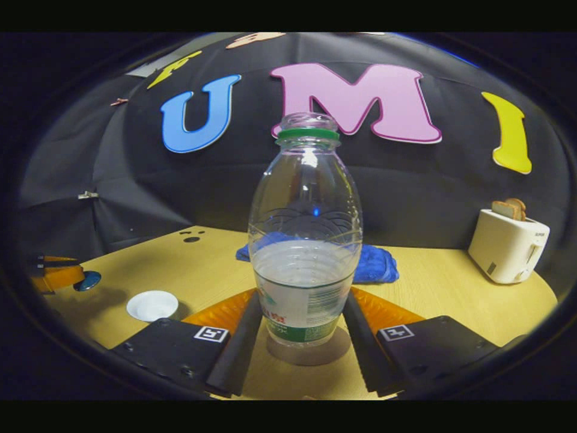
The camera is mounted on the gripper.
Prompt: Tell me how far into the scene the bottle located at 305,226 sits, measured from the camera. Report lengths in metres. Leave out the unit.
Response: 0.090

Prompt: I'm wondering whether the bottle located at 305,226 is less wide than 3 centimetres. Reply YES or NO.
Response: NO

